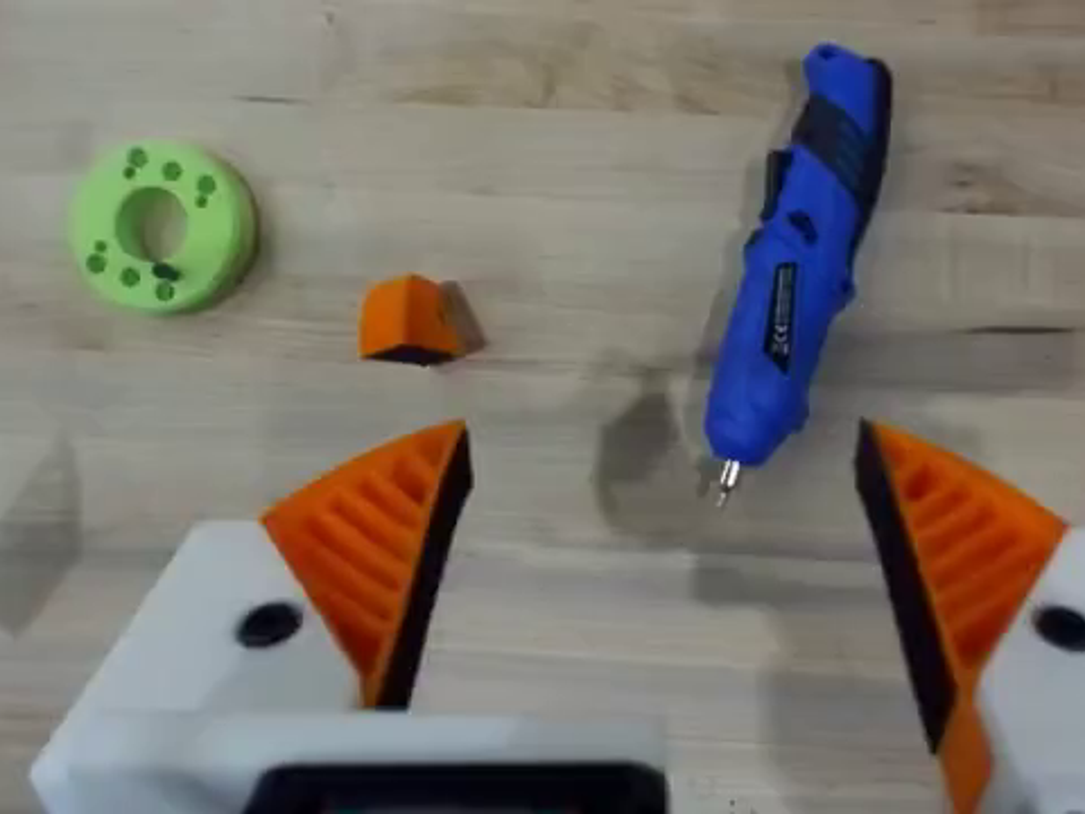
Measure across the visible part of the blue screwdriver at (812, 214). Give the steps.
Physical span ≈ 20.0 cm
Edge pixels: (750, 464), (853, 53)
Apparent span = √((853 - 750)² + (464 - 53)²) = 424 px
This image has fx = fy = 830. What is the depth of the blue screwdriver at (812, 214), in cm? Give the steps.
Distance = focal length · physical span / apparent span = 830 · 20.0 / 424 = 39.2 cm
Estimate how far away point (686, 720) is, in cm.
43.0
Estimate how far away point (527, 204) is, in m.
0.431
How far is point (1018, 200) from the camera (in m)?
0.423
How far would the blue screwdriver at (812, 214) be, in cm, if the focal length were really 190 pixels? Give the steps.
Distance = focal length · physical span / apparent span = 190 · 20.0 / 424 = 9.0 cm
